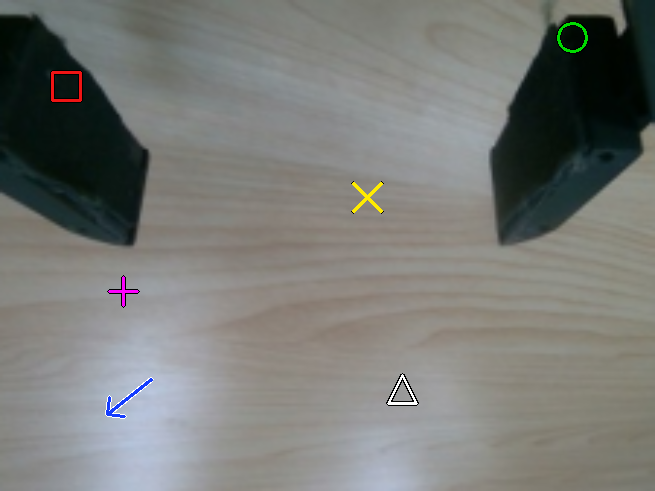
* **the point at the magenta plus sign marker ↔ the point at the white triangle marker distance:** 0.144 meters
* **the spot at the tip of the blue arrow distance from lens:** 0.207 meters
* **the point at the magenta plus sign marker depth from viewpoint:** 0.166 meters
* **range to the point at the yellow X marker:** 0.156 meters
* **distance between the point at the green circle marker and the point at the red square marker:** 0.081 meters
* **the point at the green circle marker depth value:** 0.065 meters
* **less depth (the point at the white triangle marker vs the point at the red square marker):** The point at the red square marker
